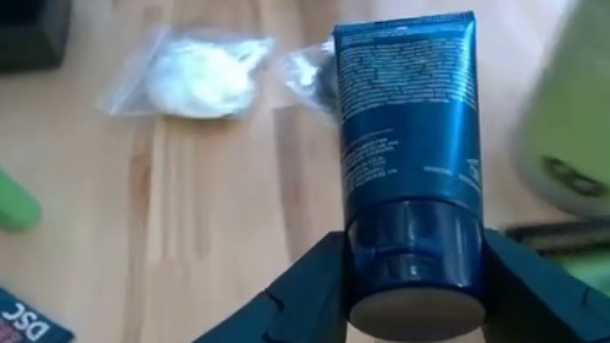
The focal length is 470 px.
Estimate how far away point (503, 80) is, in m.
0.39
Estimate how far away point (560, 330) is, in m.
0.07
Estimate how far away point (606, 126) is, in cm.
25.2
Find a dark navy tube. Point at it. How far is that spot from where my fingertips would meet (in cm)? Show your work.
Where the fingertips would meet: at (417, 245), depth ≈ 10.9 cm
Dark navy tube: at (406, 58), depth ≈ 10.0 cm
Ahead = object depth − fingertip depth = 10.0 − 10.9 = -0.9 cm
Right of the fingertips ≈ -0.3 cm
Down from the fingertips ≈ -4.1 cm
Straight-line distance = √(ahead² + right² + down²) = √((-0.9)² + (-0.3)² + (-4.1)²) = 4.2 cm
